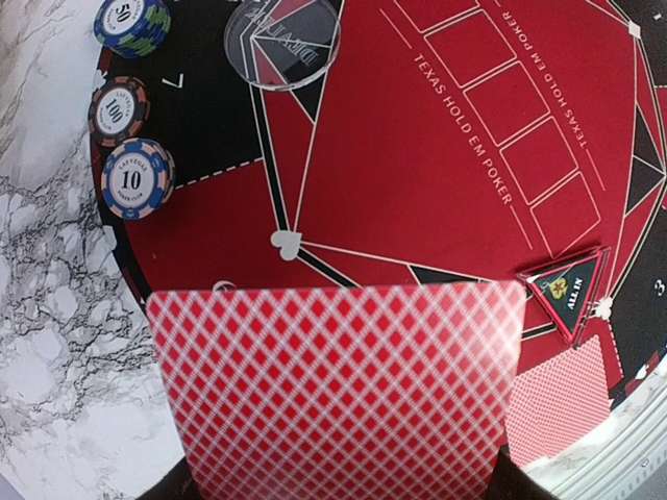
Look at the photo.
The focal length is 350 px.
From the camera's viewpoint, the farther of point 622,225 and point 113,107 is point 622,225.
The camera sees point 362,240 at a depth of 18cm.
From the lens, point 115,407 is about 20cm away.
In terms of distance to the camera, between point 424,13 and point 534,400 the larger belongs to point 534,400.
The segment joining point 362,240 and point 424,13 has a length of 13cm.
